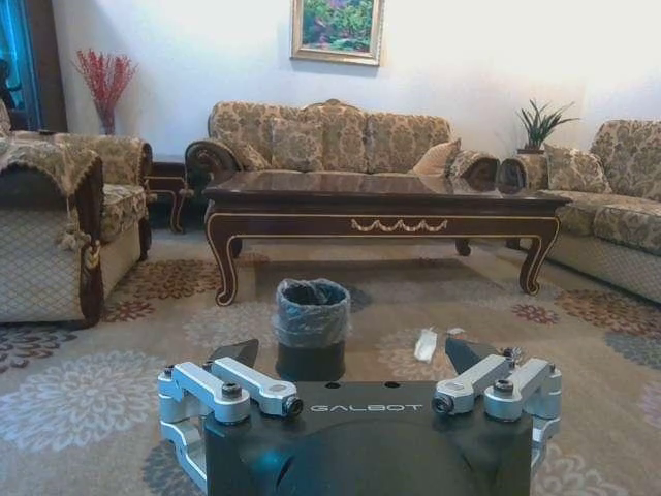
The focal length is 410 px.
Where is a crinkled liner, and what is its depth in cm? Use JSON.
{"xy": [311, 319], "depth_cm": 118.4}
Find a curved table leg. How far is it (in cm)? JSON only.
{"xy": [542, 243], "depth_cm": 202.2}
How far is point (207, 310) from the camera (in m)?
1.737
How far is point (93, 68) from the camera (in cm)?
302.5
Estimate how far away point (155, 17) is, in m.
3.200
